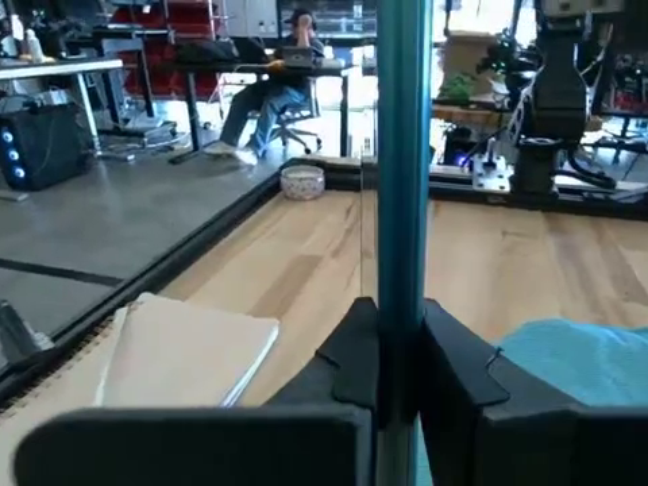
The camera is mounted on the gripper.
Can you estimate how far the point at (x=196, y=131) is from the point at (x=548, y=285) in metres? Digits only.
3.59

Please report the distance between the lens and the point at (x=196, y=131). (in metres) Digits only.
3.64

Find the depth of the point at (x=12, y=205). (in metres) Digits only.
2.91

